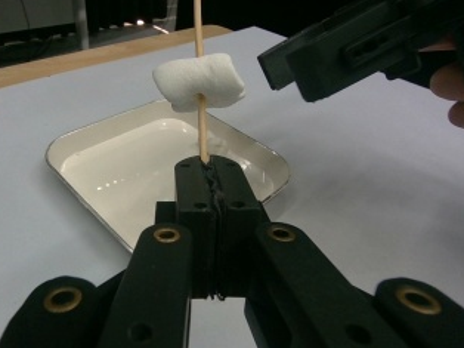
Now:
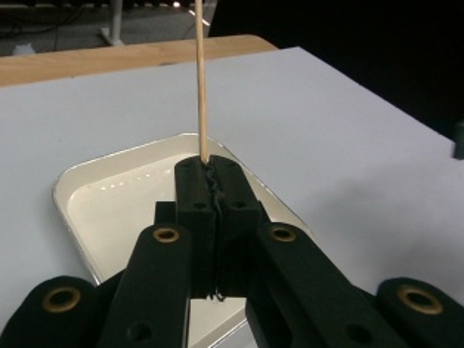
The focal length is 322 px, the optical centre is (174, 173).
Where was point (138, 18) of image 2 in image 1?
[105, 40]
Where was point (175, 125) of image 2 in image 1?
[149, 99]
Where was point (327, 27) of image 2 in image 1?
[281, 12]
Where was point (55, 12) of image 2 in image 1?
[24, 47]
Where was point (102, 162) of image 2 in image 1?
[87, 131]
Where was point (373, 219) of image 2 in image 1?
[339, 147]
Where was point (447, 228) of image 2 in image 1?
[406, 145]
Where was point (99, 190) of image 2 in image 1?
[89, 156]
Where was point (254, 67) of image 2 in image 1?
[215, 47]
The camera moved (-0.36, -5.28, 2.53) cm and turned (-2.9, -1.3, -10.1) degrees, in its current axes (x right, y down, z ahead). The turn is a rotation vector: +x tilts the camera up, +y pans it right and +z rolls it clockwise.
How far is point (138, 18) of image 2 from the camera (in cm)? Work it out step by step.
Same point in image 1: (105, 40)
Lens distortion: small
Without the rotation = (105, 40) rotated by (2.9, 1.3, 10.1) degrees = (137, 11)
Disparity in y = 11 − 18 = -7 px, too small to triangulate
Depth ≈ 207.1 cm
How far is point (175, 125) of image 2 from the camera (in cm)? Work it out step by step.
Same point in image 1: (149, 99)
Lens distortion: small
Without the rotation = (149, 99) rotated by (2.9, 1.3, 10.1) degrees = (171, 79)
Disparity in y = 79 − 125 = -46 px
Pixels from centre = 79 − 173 = -94 px
Depth = (focal length × move down − pixels from centre × move ahead) ÷ disparity = (322 × (-5.28) − (-94) × 2.53) ÷ (-46) = (-1700.16 − (-237.82)) ÷ (-46) = -1462.34 ÷ (-46) = 31.8 cm
